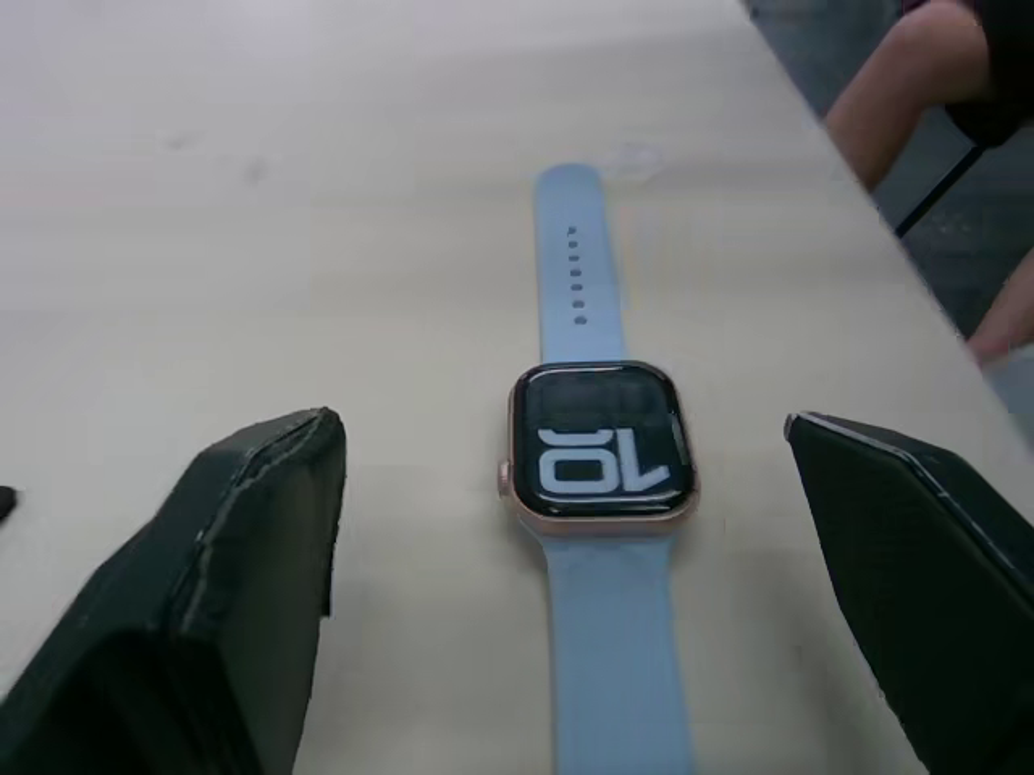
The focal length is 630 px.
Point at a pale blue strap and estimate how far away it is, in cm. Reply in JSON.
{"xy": [579, 294], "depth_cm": 17.0}
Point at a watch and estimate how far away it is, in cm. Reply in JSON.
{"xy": [598, 475], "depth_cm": 11.4}
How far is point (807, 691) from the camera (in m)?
0.09
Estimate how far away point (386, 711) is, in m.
0.10
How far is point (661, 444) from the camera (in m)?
0.12
